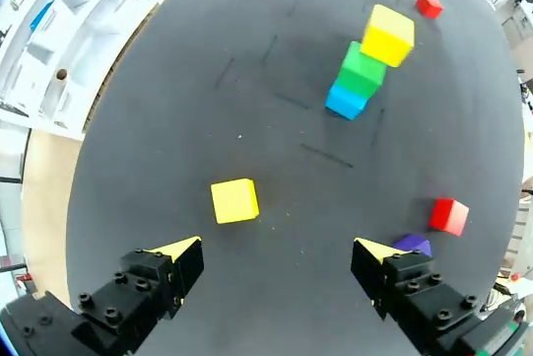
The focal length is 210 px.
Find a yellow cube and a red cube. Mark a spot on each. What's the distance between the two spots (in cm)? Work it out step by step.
Yellow cube: pixel (234, 200), depth: about 15.4 cm
Red cube: pixel (449, 215), depth: about 14.0 cm
Difference in the image plane: about 19.5 cm
Depth difference = 15.4 - 14.0 = 1.4 cm
Straight-line distance = sqrt(difference in the image plane^2 + depth difference^2) = sqrt(19.5^2 + 1.4^2) = 19.6 cm
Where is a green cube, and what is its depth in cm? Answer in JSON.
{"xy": [362, 72], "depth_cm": 12.8}
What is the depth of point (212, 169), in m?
0.187
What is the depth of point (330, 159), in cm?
18.2
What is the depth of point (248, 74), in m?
0.195
